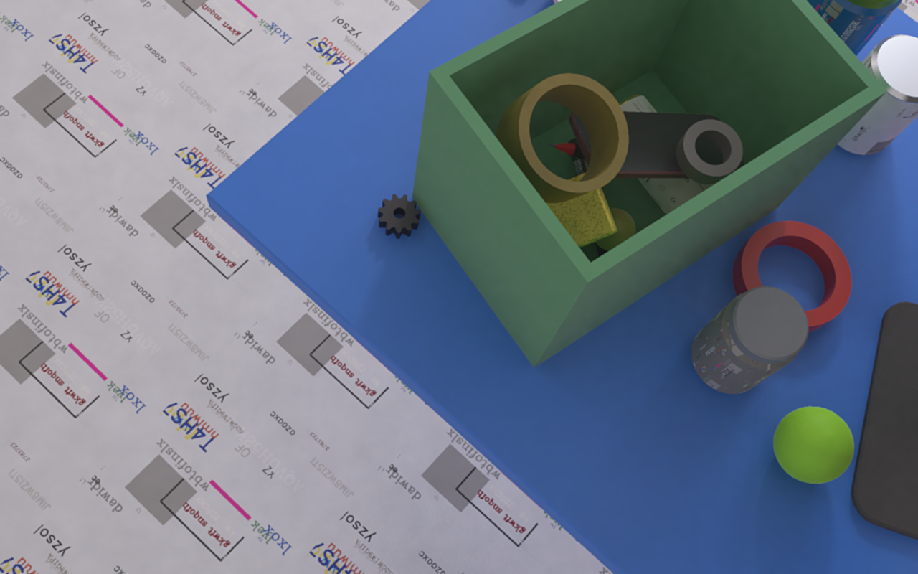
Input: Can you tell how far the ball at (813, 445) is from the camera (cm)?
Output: 84.8 centimeters
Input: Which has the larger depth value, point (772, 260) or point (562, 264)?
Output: point (772, 260)
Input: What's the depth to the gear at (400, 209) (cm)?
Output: 94.1 centimeters
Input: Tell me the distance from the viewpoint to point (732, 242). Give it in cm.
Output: 97.8 centimeters
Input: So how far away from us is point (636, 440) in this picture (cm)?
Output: 89.9 centimeters
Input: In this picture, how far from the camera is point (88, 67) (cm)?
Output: 168.0 centimeters
